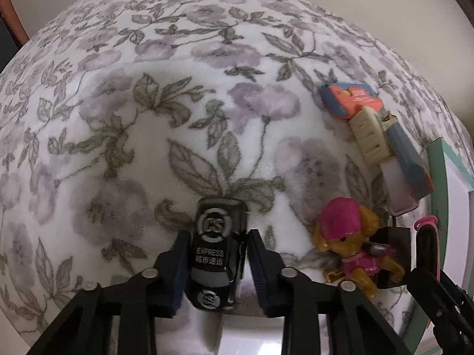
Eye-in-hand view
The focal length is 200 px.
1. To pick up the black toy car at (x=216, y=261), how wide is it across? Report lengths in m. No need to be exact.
Close to 0.03 metres.
